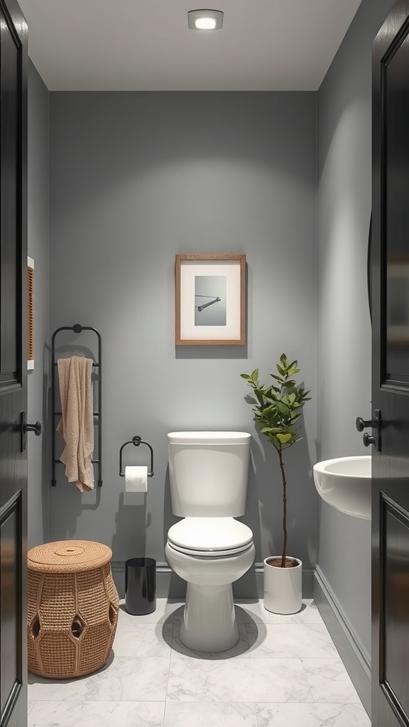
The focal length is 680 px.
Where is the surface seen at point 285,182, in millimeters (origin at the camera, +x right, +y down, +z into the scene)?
(407, -908, 3385)

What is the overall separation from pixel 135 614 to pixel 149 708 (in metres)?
0.85

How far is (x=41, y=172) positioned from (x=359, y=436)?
1.92 metres

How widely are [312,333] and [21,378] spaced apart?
1981mm

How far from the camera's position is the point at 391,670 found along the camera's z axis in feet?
5.27

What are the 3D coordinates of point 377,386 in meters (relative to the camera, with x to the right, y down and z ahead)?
(0.44, 0.06, 1.74)

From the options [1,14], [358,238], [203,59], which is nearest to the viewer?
[1,14]

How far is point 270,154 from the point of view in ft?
11.1

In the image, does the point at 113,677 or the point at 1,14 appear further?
the point at 113,677

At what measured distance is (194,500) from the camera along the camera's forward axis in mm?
3211

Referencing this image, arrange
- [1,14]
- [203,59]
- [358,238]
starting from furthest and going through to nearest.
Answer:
[203,59], [358,238], [1,14]

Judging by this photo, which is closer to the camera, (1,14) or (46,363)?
(1,14)

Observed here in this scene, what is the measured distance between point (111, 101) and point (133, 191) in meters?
0.45

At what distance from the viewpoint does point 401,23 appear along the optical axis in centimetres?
150

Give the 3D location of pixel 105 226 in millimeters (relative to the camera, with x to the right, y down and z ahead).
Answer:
(-495, -687, 3381)

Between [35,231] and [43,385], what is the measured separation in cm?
73

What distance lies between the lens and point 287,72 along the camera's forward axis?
124 inches

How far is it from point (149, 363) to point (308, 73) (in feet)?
5.16

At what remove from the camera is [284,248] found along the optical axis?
3.39 metres

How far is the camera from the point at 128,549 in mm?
3412

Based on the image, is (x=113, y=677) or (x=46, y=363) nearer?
(x=113, y=677)

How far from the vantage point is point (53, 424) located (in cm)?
339

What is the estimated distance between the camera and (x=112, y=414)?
3.39 meters
